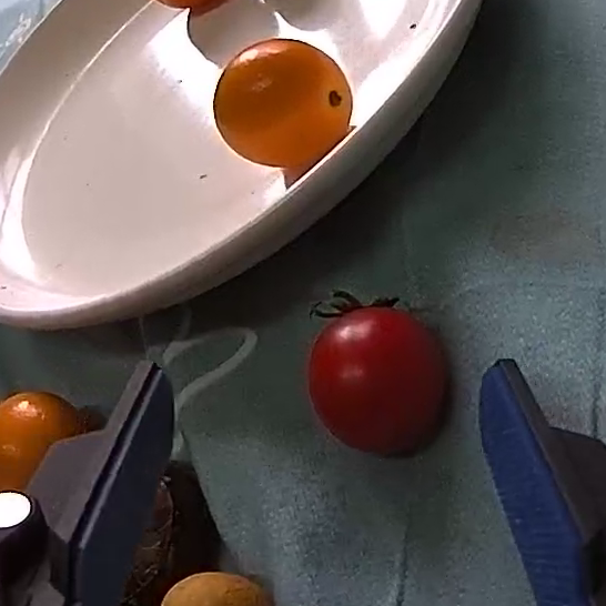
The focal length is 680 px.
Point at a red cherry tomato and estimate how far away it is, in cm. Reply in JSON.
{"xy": [376, 380], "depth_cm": 13.3}
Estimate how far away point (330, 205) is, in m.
0.172
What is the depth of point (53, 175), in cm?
28.3
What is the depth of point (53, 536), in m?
0.073
